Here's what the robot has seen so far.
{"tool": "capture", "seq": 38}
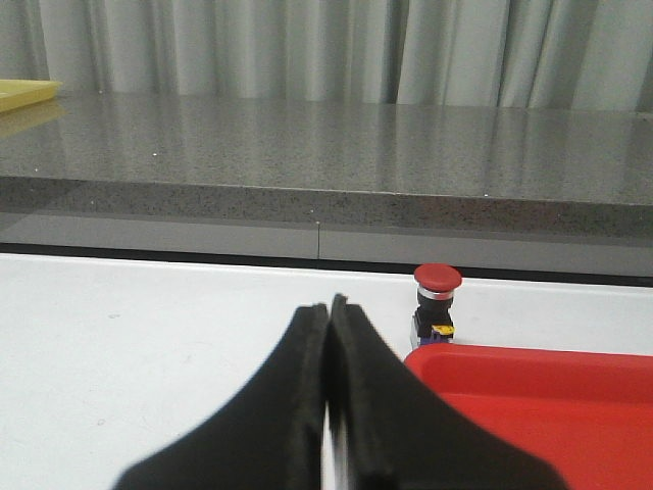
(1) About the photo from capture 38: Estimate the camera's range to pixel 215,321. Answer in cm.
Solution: 47.6
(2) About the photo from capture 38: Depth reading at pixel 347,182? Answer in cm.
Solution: 56.3
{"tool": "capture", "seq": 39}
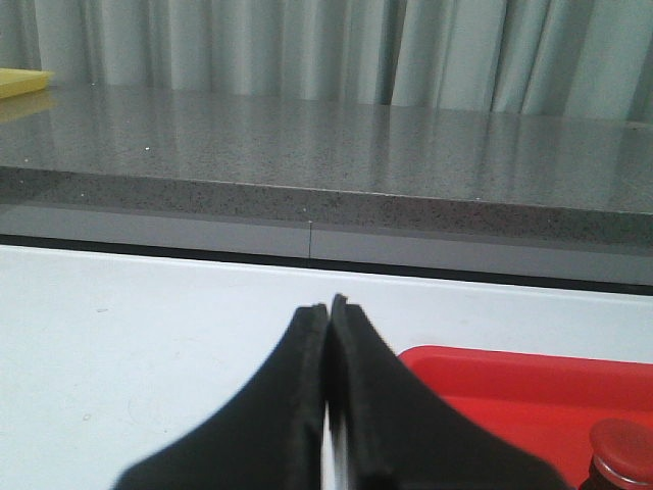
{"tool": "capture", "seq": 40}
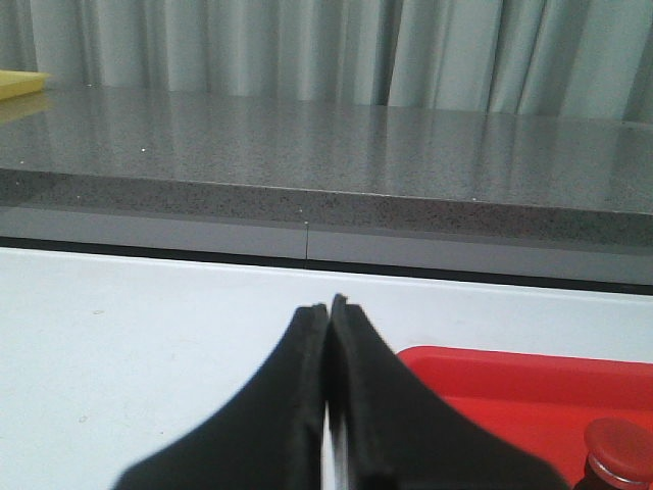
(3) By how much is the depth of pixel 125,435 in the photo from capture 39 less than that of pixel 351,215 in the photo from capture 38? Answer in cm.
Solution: 21.1
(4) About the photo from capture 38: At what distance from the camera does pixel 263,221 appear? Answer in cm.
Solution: 56.2
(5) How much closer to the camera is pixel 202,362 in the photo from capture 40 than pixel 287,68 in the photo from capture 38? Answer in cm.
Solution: 71.3
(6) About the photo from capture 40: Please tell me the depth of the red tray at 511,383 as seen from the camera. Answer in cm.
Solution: 38.5
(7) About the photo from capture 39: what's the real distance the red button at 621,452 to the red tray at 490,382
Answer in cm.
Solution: 14.4
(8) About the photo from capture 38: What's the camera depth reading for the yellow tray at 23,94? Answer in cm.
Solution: 94.0
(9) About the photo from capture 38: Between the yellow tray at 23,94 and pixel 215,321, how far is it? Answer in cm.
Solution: 73.4
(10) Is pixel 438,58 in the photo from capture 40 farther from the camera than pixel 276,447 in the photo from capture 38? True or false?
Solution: True
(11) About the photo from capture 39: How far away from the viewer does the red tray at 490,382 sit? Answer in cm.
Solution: 38.6
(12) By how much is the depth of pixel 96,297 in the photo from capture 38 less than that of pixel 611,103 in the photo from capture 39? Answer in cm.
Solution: 58.8
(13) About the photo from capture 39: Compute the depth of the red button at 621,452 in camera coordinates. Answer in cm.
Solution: 24.3
